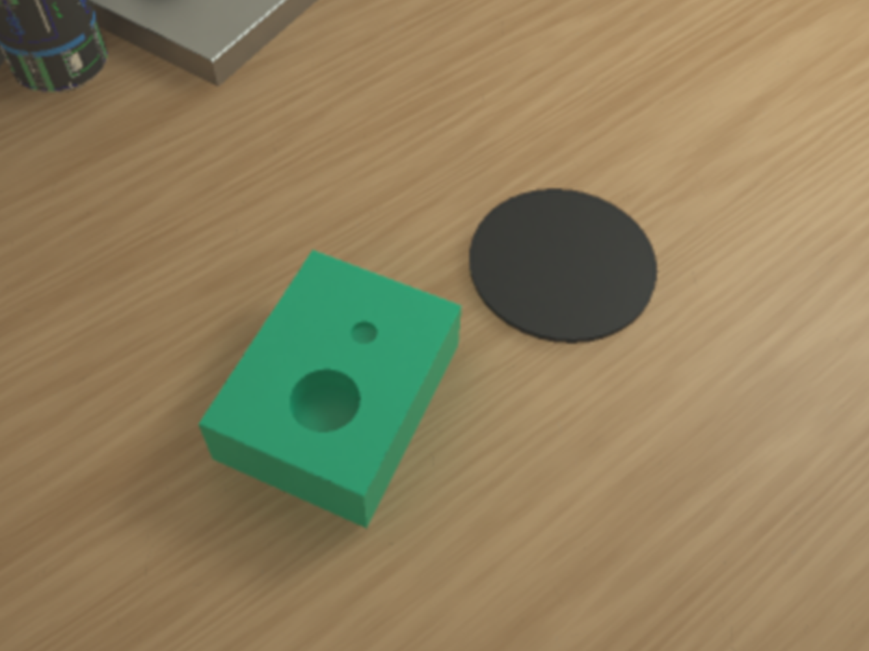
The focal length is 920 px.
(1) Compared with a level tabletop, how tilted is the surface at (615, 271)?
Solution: 0 degrees
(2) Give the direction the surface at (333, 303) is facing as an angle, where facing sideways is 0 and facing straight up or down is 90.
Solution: 90 degrees
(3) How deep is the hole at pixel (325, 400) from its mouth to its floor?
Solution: 1.4 centimeters
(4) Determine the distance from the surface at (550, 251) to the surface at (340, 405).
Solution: 13.4 centimeters
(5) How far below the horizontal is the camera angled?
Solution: 57 degrees
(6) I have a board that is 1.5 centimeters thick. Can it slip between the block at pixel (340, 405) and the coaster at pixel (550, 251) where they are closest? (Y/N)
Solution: Y
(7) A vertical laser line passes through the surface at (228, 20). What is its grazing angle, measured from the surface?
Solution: 90 degrees
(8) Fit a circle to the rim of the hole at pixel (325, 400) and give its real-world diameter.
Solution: 2.8 centimeters
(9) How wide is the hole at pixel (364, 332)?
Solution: 1.1 centimeters
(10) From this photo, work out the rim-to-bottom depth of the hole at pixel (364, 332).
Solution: 0.4 centimeters
